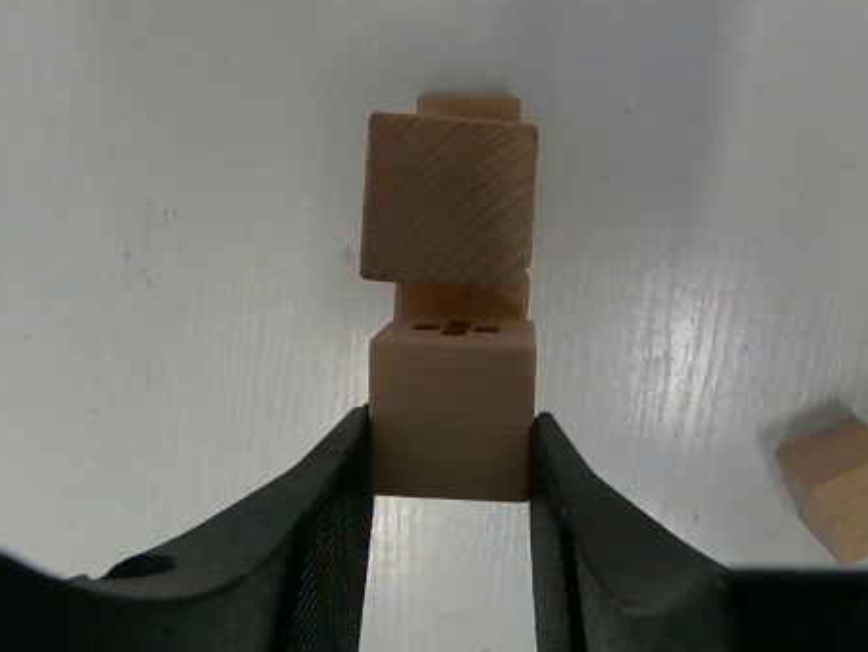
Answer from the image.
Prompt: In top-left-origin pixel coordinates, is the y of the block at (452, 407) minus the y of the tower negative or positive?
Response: positive

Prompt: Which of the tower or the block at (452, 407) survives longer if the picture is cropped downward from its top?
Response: the block

